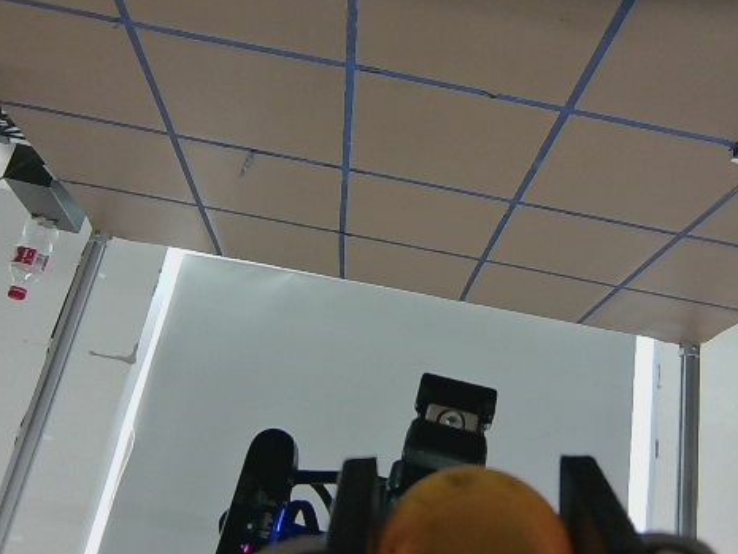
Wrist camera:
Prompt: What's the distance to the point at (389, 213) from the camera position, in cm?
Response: About 111.4 cm.

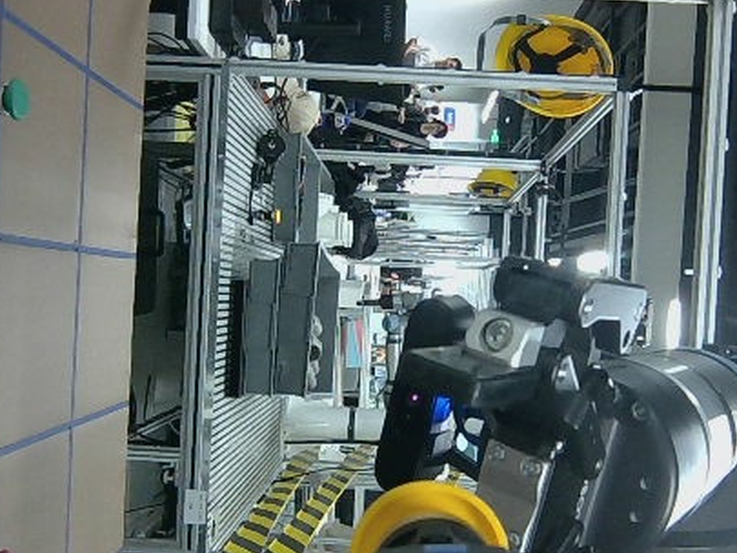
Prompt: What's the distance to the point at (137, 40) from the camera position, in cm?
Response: About 130.2 cm.

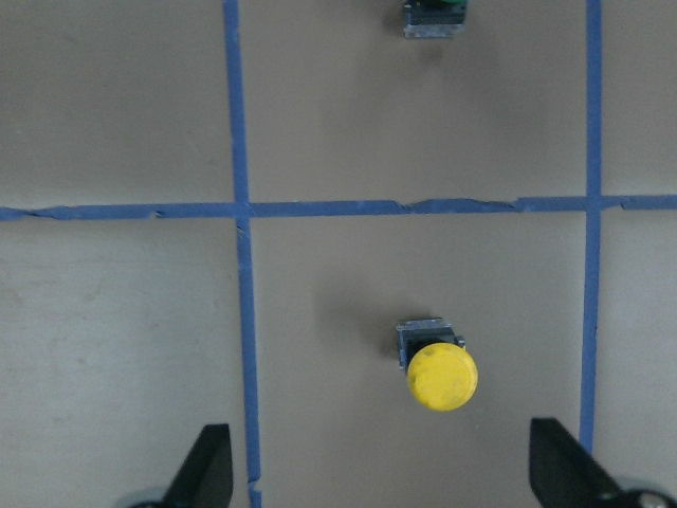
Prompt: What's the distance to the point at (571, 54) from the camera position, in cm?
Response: About 31.7 cm.

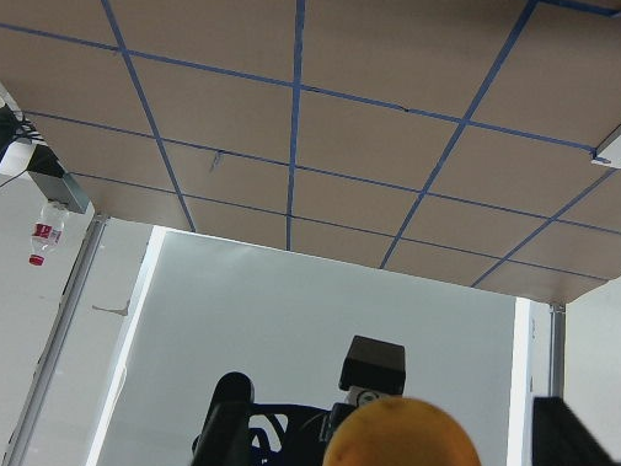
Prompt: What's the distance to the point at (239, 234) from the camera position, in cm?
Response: About 139.1 cm.

